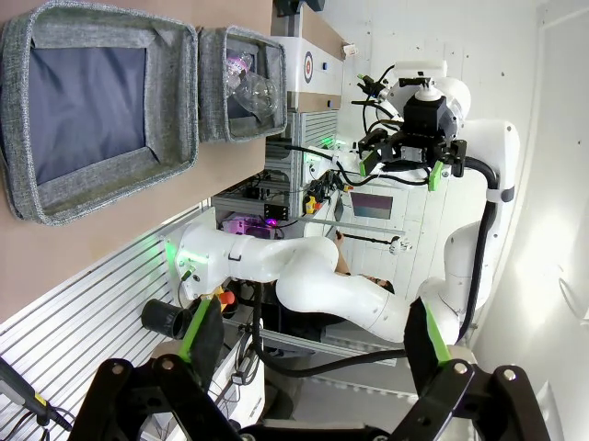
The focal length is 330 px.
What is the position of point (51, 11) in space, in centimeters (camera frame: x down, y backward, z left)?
(-20.3, -20.3, 23.5)

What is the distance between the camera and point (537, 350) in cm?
198.0

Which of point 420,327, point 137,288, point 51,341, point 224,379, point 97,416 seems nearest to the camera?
point 97,416

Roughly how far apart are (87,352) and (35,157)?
0.447 meters

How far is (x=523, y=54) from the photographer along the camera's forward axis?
2.408m

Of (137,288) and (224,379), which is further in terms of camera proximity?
(224,379)

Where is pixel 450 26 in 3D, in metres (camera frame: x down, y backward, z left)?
(-1.915, -2.579, -1.457)

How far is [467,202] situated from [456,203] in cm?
11.8

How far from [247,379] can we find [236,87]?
91.6 cm

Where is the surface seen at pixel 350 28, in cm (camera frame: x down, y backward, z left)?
(-197.1, -293.2, -51.6)

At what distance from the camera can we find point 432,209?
3.264 m

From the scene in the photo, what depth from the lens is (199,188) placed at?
64.6cm

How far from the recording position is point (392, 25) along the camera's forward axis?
9.105ft

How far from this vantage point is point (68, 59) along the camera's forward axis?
0.958 ft

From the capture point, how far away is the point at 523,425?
0.215 ft

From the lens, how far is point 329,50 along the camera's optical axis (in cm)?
204.0

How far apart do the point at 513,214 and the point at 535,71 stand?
1.471 metres

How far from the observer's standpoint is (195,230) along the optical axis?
0.853 metres

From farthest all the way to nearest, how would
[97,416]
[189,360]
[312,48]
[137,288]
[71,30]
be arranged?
[312,48] → [137,288] → [71,30] → [189,360] → [97,416]

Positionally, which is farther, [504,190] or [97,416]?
[504,190]

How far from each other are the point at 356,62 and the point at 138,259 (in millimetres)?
3038

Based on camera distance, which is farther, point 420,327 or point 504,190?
point 504,190

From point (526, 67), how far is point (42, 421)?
3.847 m
